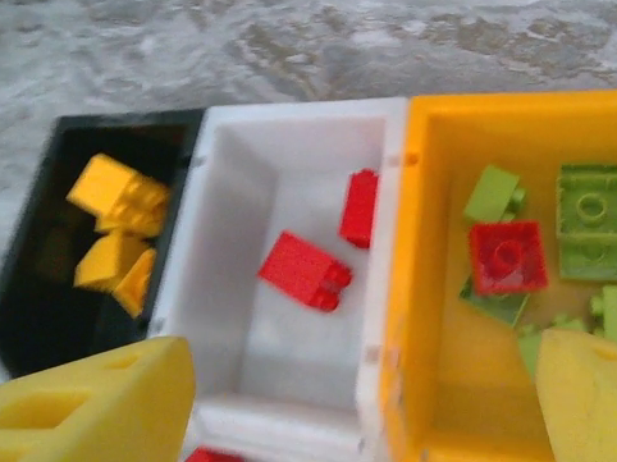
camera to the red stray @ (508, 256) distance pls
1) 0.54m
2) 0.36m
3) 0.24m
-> 3
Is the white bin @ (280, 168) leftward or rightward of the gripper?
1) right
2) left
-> 2
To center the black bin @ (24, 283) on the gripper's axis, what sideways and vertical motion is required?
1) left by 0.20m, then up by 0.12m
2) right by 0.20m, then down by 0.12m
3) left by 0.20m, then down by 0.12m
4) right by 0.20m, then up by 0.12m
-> 3
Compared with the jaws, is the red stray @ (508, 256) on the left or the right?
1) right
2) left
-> 1
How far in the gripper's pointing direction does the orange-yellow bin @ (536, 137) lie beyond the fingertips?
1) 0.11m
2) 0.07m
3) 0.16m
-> 3
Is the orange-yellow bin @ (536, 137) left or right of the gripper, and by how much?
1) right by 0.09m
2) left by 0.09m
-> 1
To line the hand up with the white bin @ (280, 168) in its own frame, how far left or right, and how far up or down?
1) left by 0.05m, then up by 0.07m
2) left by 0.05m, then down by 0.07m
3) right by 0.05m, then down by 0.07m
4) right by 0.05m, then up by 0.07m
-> 2
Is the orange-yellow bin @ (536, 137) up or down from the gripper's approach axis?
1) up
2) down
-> 2
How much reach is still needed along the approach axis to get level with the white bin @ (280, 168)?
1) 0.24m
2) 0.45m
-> 1
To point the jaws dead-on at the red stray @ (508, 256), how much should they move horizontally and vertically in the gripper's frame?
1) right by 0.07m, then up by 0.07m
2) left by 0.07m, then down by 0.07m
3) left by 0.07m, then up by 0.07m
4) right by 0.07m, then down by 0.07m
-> 4
